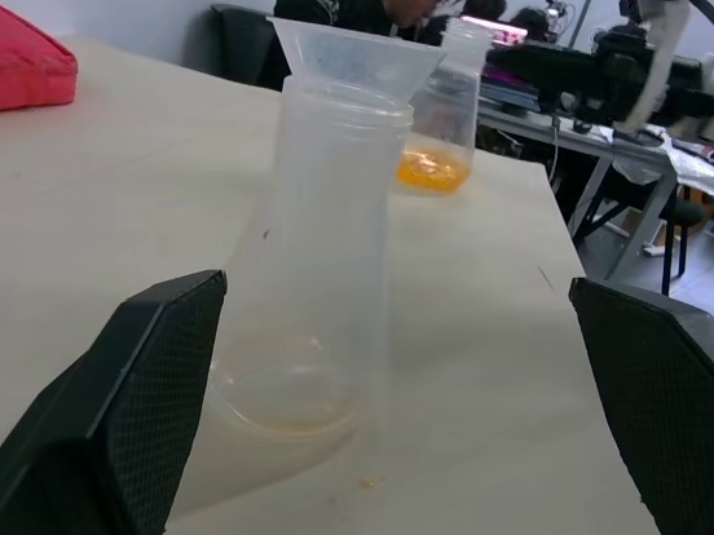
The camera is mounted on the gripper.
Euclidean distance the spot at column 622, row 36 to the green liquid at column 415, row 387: Not in this picture.
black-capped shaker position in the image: Not in the image.
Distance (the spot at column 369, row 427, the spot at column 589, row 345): 12.0 cm.
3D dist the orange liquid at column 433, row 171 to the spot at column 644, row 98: 19.5 cm.
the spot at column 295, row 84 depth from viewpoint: 13.6 cm.
